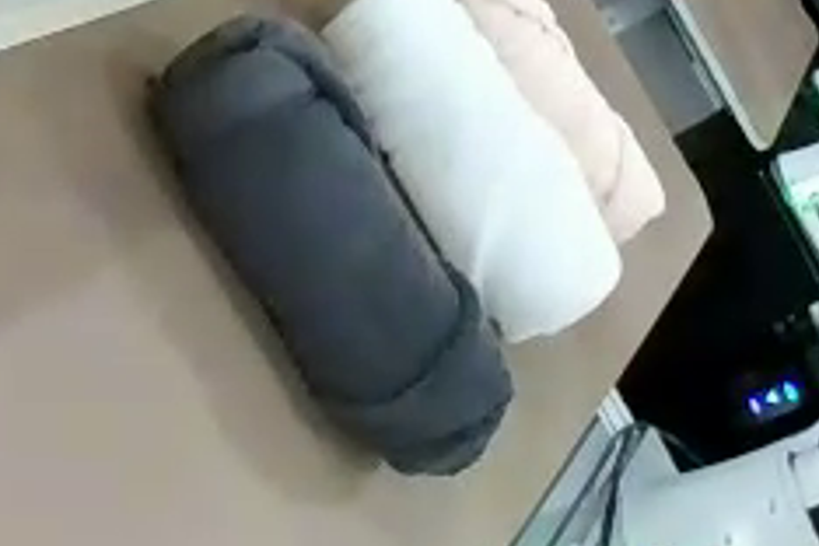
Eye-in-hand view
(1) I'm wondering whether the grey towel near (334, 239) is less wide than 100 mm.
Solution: Yes
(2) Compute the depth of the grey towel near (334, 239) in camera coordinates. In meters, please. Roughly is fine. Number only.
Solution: 0.51
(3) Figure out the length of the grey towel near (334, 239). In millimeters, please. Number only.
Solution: 207
